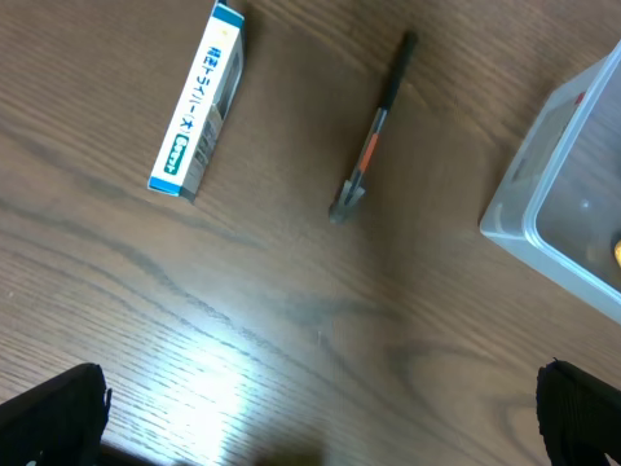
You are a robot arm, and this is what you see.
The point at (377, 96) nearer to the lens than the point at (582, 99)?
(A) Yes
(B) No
(B)

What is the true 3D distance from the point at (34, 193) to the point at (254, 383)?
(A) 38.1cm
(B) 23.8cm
(B)

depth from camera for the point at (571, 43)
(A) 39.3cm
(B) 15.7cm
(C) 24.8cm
(A)

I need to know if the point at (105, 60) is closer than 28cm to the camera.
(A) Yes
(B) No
(B)

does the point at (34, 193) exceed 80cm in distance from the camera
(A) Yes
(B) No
(B)

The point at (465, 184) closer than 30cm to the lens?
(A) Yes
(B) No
(B)

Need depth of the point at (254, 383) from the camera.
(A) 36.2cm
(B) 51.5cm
(A)

